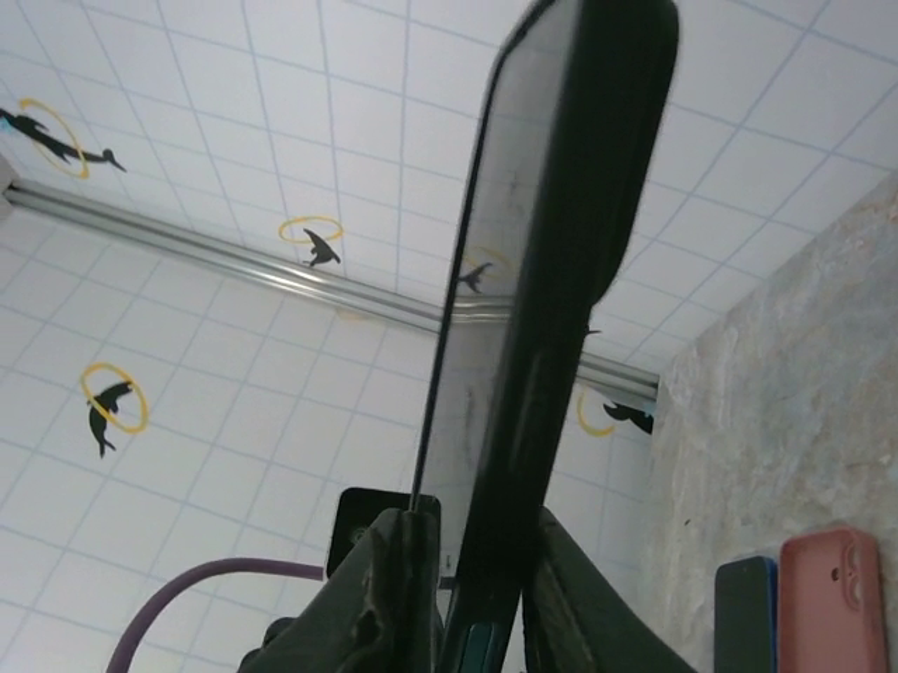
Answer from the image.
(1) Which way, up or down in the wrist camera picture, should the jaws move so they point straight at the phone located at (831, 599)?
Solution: Camera frame says down.
